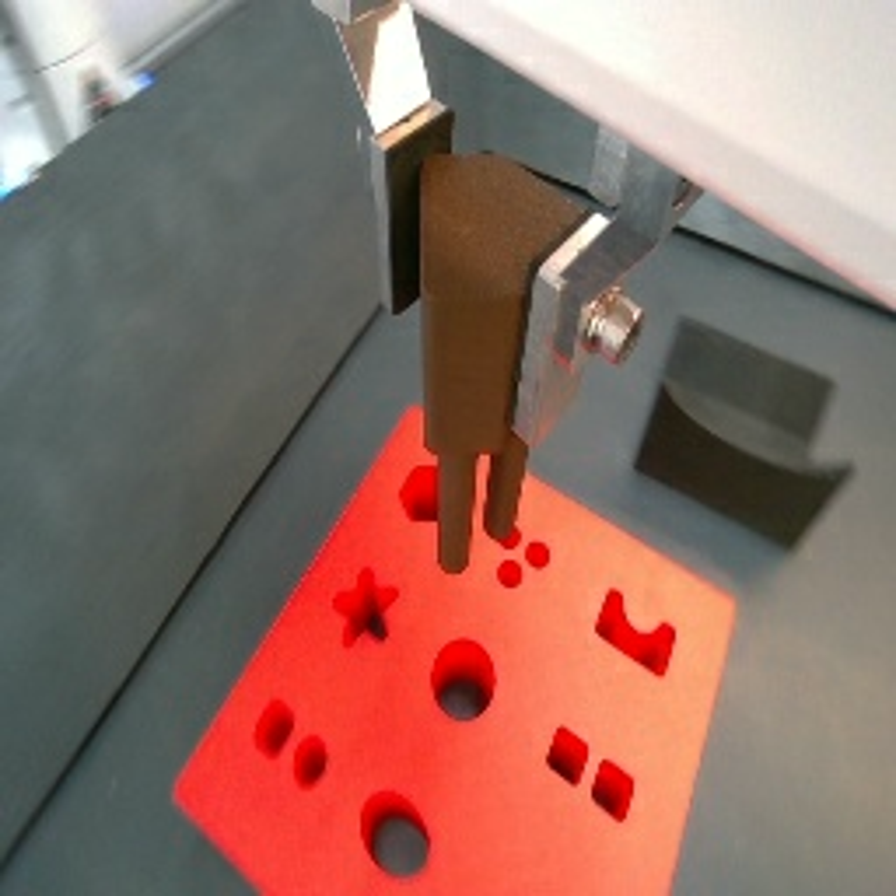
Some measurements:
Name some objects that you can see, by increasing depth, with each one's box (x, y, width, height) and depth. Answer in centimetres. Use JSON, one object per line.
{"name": "red board with holes", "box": [175, 410, 560, 486], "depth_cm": 29.1}
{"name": "black curved block", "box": [637, 322, 213, 224], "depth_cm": 43.2}

